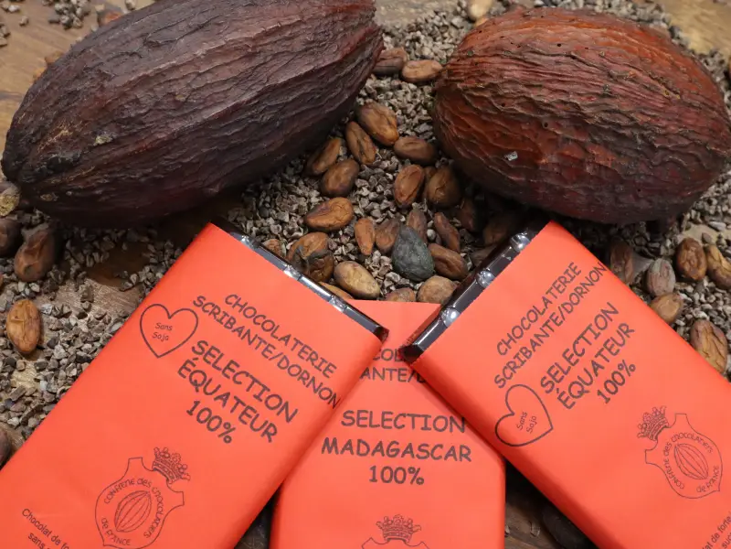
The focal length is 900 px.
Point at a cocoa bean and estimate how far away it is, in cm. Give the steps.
Position in the image: (36, 254)
Edge pixels: (23, 281), (49, 227)
Span in pixels = sqrt((49 - 23)**2 + (281 - 227)**2) = 60 px
Real span ~ 2.2 cm
Depth = focal length * real span / span in pixels = 900 * 2.2 / 60 = 33.0 cm
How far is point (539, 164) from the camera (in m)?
0.304
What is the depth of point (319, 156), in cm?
34.4
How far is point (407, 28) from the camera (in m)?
0.372
